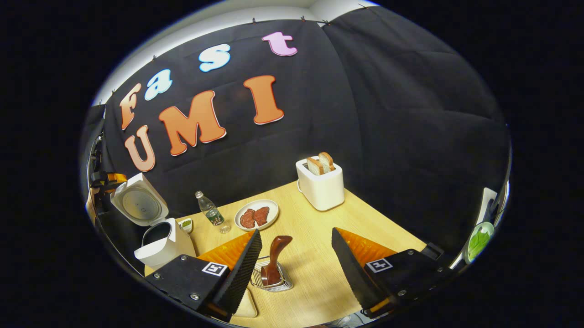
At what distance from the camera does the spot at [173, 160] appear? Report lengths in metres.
0.622 metres

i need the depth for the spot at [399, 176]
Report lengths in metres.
0.676 metres

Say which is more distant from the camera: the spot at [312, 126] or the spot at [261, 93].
the spot at [312, 126]

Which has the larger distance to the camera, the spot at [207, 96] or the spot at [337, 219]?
the spot at [207, 96]

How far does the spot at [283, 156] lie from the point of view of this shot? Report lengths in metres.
0.825 metres

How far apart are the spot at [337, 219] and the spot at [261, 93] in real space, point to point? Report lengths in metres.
0.751 metres

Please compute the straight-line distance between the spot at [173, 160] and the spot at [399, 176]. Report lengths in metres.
1.295 metres

